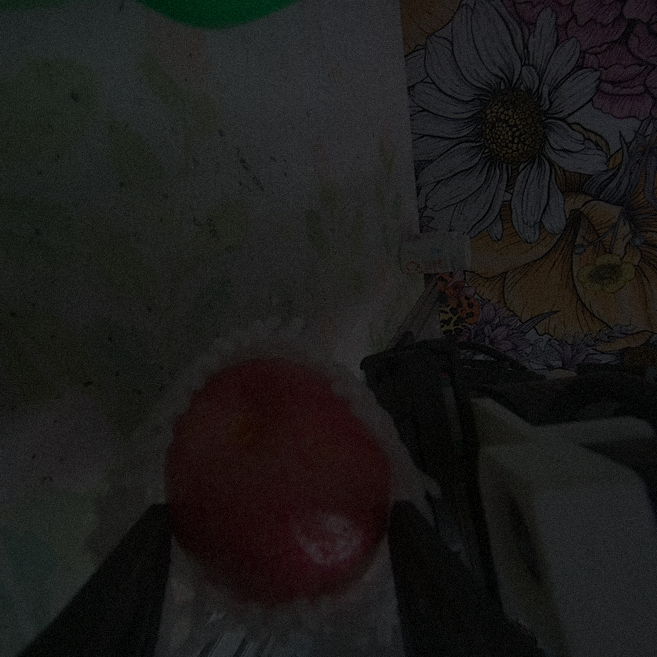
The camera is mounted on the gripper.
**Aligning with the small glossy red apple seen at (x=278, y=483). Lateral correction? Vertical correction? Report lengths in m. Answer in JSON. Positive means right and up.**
{"right_m": -0.002, "up_m": 0.020}

